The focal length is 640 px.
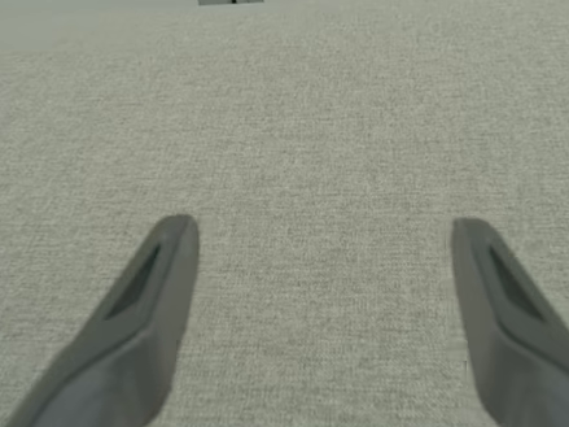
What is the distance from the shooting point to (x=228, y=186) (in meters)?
0.255

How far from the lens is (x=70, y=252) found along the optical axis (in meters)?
0.238

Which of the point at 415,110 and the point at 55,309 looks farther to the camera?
the point at 415,110

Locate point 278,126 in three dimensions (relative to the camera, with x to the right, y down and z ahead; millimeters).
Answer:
(-3, -39, 283)

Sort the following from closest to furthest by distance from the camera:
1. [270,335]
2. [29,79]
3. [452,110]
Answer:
1. [270,335]
2. [452,110]
3. [29,79]

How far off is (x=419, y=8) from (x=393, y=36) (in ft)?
0.169

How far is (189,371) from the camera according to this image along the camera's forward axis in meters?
0.195

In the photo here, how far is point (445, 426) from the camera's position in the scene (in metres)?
0.173

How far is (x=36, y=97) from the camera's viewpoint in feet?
1.102

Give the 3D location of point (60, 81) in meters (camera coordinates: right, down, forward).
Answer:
(-0.122, -0.072, 0.349)

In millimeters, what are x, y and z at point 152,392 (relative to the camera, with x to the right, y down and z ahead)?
(-17, 23, 85)

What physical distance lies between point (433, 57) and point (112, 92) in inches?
6.51

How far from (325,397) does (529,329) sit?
0.359ft

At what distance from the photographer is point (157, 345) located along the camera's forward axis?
0.280ft

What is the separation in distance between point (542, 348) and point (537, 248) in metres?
0.145

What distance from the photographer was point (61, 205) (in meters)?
0.260

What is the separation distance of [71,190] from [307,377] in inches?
5.33

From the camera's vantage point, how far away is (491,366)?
85mm

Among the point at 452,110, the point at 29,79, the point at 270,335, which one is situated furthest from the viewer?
the point at 29,79

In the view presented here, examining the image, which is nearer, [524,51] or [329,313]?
[329,313]

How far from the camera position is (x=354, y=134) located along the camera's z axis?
0.892 feet

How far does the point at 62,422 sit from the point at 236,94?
0.252 meters
